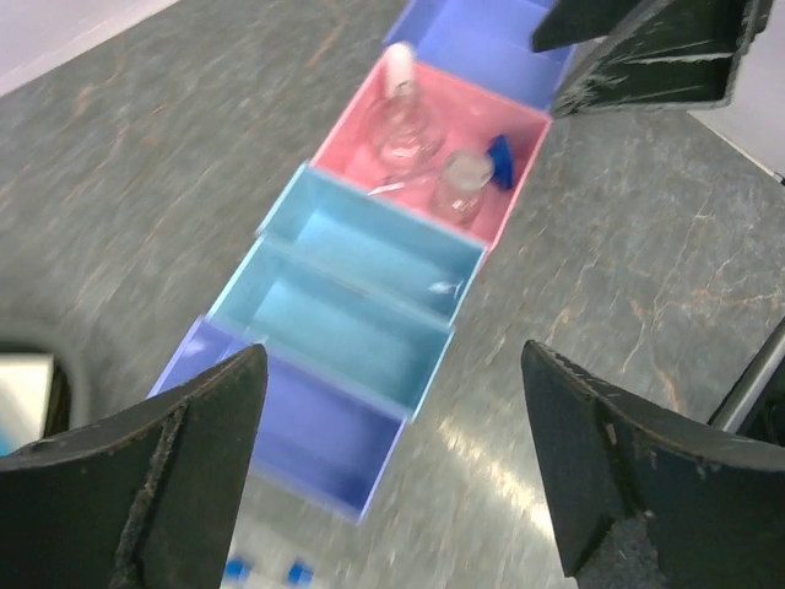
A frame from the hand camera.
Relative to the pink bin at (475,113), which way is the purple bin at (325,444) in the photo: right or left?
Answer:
left
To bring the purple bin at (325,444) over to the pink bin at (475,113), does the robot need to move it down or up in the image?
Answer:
up
